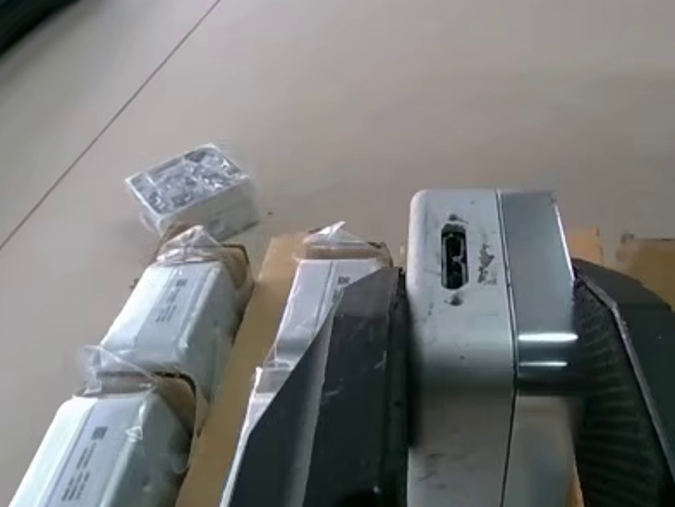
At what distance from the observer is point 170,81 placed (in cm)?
42.4

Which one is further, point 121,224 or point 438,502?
point 121,224

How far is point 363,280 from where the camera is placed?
91 millimetres

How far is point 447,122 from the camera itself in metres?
0.335

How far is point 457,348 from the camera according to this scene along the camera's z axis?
76 mm

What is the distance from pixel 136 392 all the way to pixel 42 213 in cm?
18.6

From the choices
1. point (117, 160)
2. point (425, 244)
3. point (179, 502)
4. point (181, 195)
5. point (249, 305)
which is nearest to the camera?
point (425, 244)

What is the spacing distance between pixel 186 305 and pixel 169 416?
0.033 meters

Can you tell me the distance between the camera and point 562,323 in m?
0.077

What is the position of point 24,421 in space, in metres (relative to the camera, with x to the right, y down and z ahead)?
(-0.098, 0.053, 0.225)

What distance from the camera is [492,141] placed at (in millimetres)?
315

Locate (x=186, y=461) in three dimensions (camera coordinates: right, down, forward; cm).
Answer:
(-3.5, 4.9, 16.6)

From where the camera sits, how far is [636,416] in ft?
0.204

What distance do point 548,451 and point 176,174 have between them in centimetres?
23.5

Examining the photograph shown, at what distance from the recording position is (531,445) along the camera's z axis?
3.26 inches

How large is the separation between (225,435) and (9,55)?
420 mm

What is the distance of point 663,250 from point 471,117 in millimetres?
180

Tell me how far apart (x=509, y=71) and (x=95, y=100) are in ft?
0.799

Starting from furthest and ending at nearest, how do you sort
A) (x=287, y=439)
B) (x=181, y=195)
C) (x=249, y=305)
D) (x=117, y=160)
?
(x=117, y=160) → (x=181, y=195) → (x=249, y=305) → (x=287, y=439)

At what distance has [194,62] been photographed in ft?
1.457

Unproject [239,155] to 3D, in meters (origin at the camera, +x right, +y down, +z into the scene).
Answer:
(-0.047, -0.048, 0.339)

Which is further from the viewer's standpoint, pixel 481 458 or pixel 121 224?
pixel 121 224

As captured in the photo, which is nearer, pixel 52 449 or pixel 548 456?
pixel 548 456
